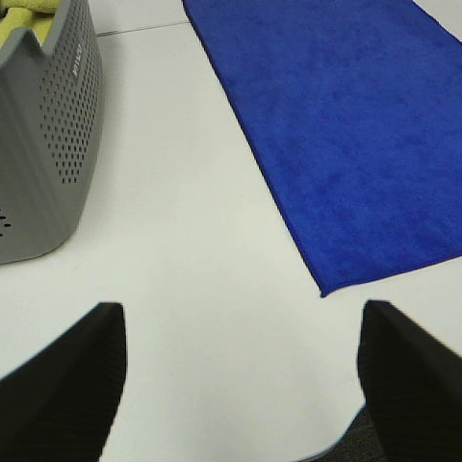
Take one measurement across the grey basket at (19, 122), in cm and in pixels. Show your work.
True span ≈ 19.9 cm
Edge pixels: (19, 29), (19, 259)
Span in the image = 259 − 29 = 230 px
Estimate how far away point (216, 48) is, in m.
0.656
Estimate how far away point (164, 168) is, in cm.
51.6
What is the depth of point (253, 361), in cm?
38.0
